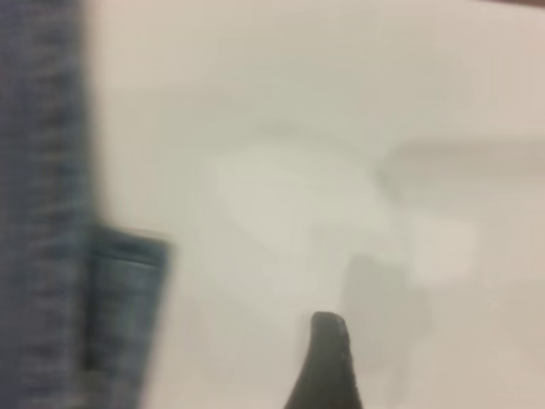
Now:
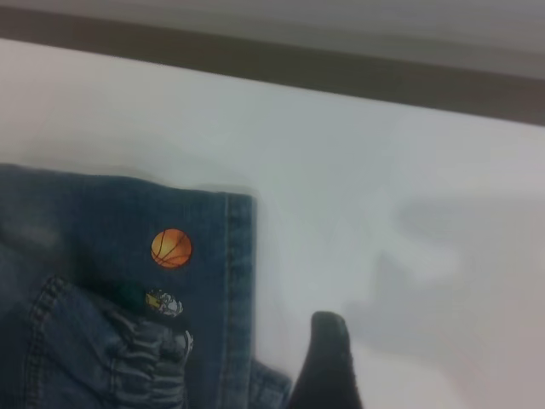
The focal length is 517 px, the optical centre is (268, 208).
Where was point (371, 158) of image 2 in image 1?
[391, 92]
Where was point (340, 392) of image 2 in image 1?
on the gripper
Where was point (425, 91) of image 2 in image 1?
out of view
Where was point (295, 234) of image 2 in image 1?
[270, 218]
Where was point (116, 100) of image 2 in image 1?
out of view
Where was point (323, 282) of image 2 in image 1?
[316, 293]
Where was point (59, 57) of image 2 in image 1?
out of view
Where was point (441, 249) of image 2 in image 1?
[507, 236]
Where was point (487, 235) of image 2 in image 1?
out of view
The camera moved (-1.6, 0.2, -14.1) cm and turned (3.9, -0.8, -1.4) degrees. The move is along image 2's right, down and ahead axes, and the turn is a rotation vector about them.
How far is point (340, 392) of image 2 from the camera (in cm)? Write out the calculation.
In image 1: it moves with the camera, so can't triangulate
Estimated depth ≈ 8.9 cm
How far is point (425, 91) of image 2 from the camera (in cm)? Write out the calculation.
In image 1: out of view, so can't triangulate
Estimated depth ≈ 39.4 cm
